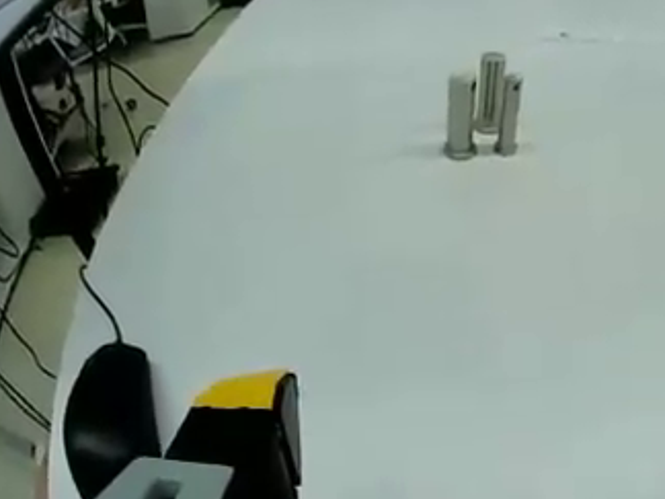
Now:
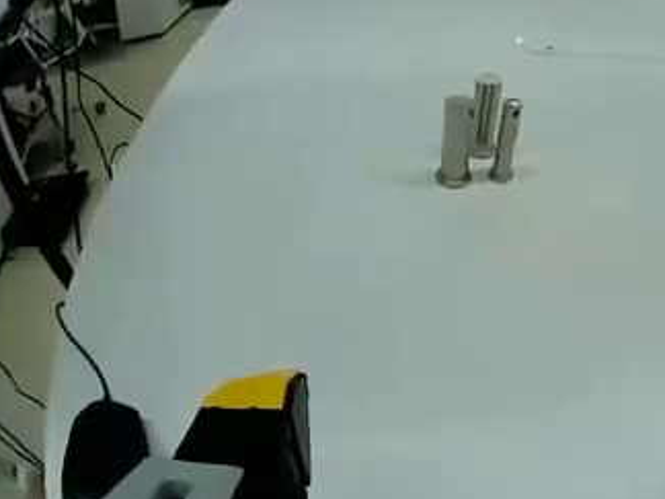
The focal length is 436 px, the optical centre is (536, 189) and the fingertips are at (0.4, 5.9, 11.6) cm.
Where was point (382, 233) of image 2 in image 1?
[387, 201]
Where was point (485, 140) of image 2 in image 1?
[491, 116]
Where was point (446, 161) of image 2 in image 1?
[452, 135]
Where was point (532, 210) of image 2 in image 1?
[536, 185]
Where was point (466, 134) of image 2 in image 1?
[470, 108]
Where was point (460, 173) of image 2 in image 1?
[465, 146]
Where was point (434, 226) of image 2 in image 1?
[437, 200]
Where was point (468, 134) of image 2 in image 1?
[472, 108]
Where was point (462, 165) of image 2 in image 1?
[467, 138]
